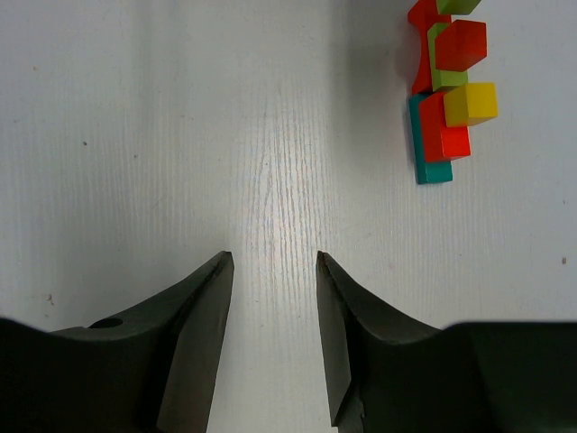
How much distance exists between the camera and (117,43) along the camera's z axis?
25.3cm

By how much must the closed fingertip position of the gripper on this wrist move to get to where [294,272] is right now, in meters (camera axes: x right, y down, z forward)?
(0.011, 0.023, 0.126)

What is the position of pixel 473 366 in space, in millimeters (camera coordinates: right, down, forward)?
(17, 13, 32)

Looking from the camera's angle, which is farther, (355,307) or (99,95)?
(99,95)

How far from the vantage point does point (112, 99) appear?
9.88 inches

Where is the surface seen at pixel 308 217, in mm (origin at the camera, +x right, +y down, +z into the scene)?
(16, -3, 279)

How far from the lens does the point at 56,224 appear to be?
240mm

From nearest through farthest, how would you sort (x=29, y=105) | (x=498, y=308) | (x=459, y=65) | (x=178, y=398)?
(x=178, y=398)
(x=29, y=105)
(x=459, y=65)
(x=498, y=308)

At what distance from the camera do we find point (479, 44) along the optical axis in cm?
24.7

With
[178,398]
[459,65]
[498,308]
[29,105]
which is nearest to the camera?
[178,398]

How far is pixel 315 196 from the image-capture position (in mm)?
281

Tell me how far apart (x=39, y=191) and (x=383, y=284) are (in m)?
0.26

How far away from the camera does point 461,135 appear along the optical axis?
26.9 centimetres

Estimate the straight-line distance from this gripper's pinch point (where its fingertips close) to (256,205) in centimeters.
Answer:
12.6

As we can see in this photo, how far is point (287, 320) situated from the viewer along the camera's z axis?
272 mm

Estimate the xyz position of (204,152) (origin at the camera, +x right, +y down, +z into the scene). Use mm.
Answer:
(-63, -51, 263)

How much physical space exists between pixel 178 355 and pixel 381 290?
0.24m

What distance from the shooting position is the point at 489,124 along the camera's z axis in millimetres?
319

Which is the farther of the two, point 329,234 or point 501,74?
point 501,74

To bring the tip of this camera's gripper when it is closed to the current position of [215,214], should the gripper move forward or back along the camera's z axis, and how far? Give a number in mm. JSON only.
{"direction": "forward", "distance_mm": 114}

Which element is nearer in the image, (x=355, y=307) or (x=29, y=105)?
(x=355, y=307)

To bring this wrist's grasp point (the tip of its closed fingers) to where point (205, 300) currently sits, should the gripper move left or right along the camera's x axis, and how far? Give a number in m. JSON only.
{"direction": "left", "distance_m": 0.018}

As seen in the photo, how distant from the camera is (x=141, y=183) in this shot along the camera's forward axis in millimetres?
253

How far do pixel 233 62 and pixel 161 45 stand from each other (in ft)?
0.18

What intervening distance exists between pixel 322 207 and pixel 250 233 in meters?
0.06

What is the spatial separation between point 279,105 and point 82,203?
0.16 metres

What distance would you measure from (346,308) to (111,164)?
0.22 meters
